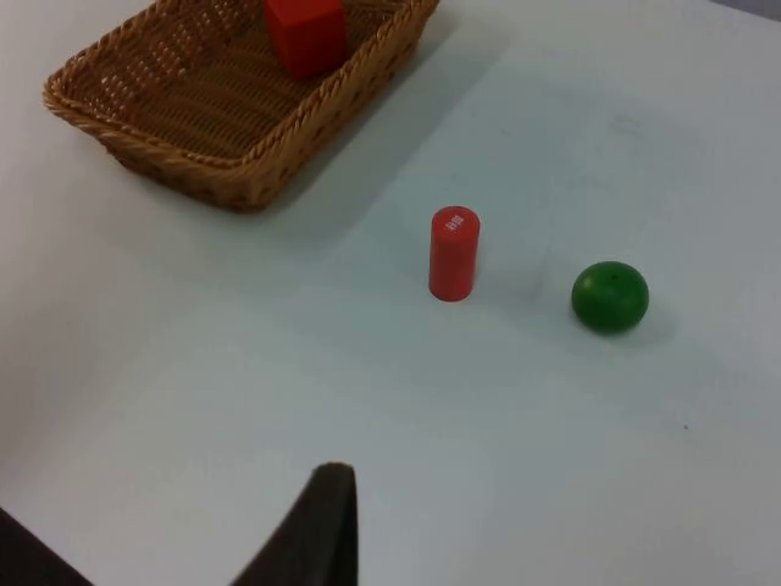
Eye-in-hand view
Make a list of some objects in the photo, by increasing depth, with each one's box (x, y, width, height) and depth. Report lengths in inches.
green ball: [571, 261, 78, 72]; 16.9 in
red cylinder: [430, 206, 51, 96]; 17.0 in
red cube: [265, 0, 83, 79]; 22.0 in
brown wicker basket: [44, 0, 394, 211]; 23.0 in

